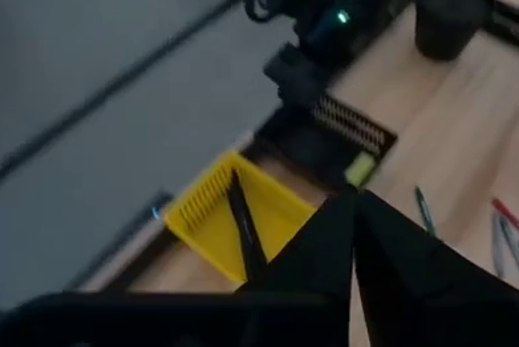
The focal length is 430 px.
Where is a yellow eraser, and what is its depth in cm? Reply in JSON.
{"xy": [360, 169], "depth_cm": 56.1}
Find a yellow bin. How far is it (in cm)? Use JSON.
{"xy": [198, 216], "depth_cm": 51.6}
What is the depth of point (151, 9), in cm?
192.3
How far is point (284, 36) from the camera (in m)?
1.856
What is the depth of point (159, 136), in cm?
154.9
